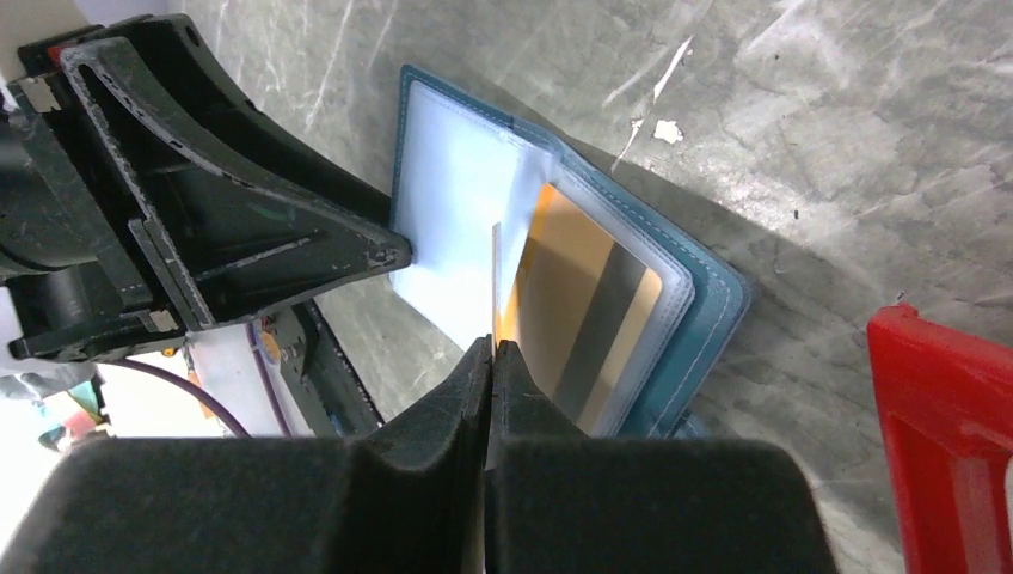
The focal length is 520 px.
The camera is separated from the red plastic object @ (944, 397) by 7.2 centimeters.
